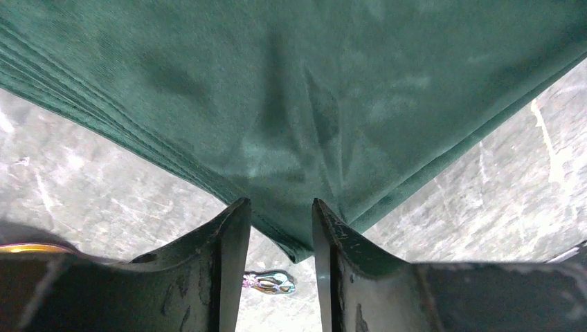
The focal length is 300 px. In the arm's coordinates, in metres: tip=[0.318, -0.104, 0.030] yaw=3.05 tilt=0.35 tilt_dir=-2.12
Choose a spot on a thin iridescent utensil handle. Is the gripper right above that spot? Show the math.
Thin iridescent utensil handle: pixel (272, 283)
Where the gripper would land: (276, 182)
Offset right in the picture ≈ -0.004 m
Offset up in the picture ≈ -0.094 m
Picture right, in the arm's axes = (cos(yaw), sin(yaw)) = (cos(3.05), sin(3.05)) = (-0.996, 0.091)
Picture up, in the arm's axes = (-sin(yaw), cos(yaw)) = (-0.091, -0.996)
Move = offset right * picture right + offset up * picture up = -0.004 * (-0.996, 0.091) + (-0.094) * (-0.091, -0.996) = (0.013, 0.093) m
Goal = tip + move = (0.318, -0.104) + (0.013, 0.093) = (0.331, -0.011) m
Distance to move = sqrt(0.013^2 + 0.093^2) = 0.094 m
Lined up (within 0.02 m)? 0.094 >= 0.02, so no
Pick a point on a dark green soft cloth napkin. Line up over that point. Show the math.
Dark green soft cloth napkin: pixel (298, 100)
Where the gripper would land: (276, 182)
Offset right in the picture ≈ 0.011 m
Offset up in the picture ≈ 0.046 m
Picture right, in the arm's axes = (cos(yaw), sin(yaw)) = (cos(3.05), sin(3.05)) = (-0.996, 0.091)
Picture up, in the arm's axes = (-sin(yaw), cos(yaw)) = (-0.091, -0.996)
Move = offset right * picture right + offset up * picture up = 0.011 * (-0.996, 0.091) + 0.046 * (-0.091, -0.996) = (-0.015, -0.045) m
Goal = tip + move = (0.318, -0.104) + (-0.015, -0.045) = (0.303, -0.149) m
Distance to move = sqrt((-0.015)^2 + (-0.045)^2) = 0.047 m
Already lined up (within 0.02 m)? 0.047 >= 0.02, so no
